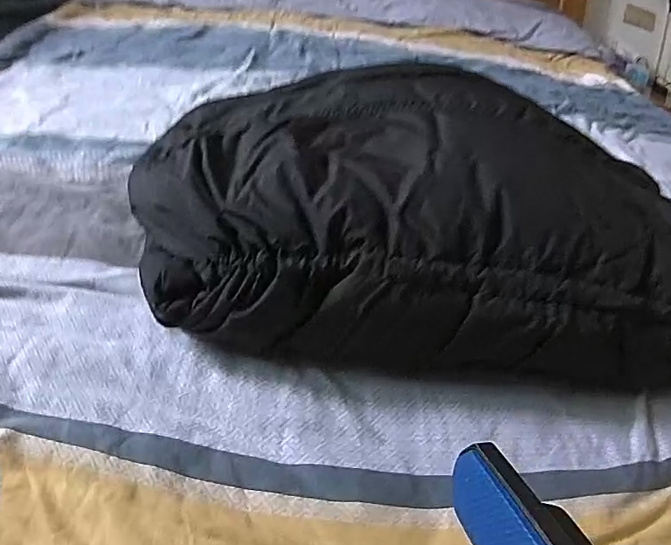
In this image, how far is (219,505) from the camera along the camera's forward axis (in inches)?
11.12

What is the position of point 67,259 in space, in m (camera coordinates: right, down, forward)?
(-0.233, -0.012, 0.430)

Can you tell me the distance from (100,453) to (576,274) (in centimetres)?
32.8

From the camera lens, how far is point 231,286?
1.077ft

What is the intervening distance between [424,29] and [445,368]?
127.2 centimetres

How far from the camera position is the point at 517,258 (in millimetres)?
341

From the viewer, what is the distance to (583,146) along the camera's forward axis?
0.462m

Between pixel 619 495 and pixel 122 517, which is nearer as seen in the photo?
pixel 122 517

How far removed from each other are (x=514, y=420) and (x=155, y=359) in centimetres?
26.1

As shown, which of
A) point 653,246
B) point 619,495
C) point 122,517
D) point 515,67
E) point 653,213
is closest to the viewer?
point 122,517

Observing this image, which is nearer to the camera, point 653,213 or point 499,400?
point 499,400

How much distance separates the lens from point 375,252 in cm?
33.2

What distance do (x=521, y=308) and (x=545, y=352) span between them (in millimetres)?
40

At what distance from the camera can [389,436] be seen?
0.343 m

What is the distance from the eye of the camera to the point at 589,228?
0.354 meters

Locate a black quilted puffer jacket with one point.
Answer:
(433, 227)

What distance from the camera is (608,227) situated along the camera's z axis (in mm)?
360

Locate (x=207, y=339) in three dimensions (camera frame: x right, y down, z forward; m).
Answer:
(-0.092, 0.049, 0.381)
